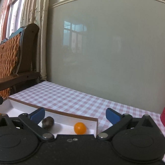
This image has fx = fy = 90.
Is the surface at (97, 28) or the dark round fruit seen at (48, 122) the nearer one?
=> The dark round fruit seen at (48, 122).
How far into the scene is the surface at (45, 98), counting from the camera? Use inches.
=> About 15.1 inches.
Can you tell if the surface at (130, 81) is closer to the camera than the orange fruit seen at (80, 128)?
=> No.
How far does the camera sit from the surface at (84, 13)? Use inches.
=> About 15.9 inches.
Is the gap between the camera and the surface at (66, 108) smaller than 20 inches?
=> Yes.
Find the distance between the surface at (121, 84) and the camera. Use inches.
=> About 16.2 inches.
Tell me the distance from the viewpoint to the surface at (38, 113). Use inches.
=> About 3.9 inches.
